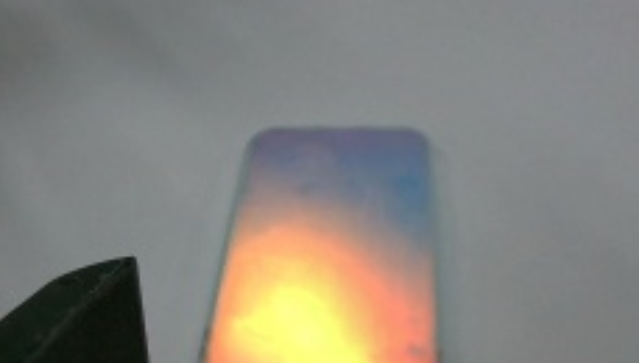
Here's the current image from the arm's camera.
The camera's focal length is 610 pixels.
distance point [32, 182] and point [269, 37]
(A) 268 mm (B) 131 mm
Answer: B
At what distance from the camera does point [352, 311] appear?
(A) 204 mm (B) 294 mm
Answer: A
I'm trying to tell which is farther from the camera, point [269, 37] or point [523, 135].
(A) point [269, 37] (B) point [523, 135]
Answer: A
